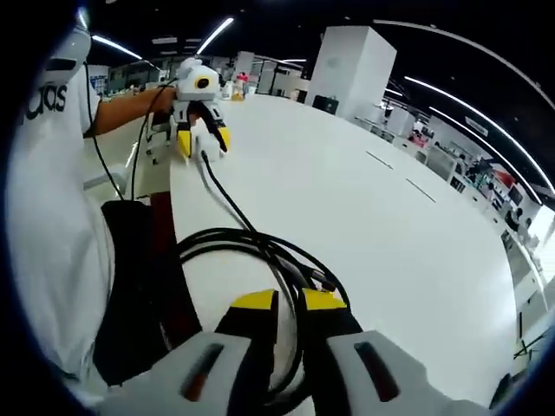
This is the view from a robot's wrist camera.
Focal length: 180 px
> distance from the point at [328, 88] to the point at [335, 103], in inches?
18.1 inches.
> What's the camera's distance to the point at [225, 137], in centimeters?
29.4 centimeters.
